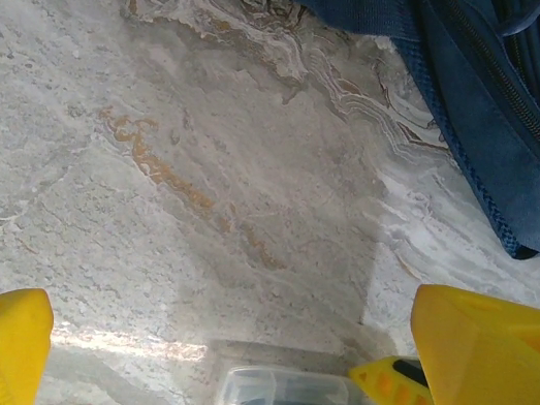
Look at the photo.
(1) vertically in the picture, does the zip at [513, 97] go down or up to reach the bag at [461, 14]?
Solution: up
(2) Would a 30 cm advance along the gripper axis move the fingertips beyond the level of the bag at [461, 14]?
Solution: yes
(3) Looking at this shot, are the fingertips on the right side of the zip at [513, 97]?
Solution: no
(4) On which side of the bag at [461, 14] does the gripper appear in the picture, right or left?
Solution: left
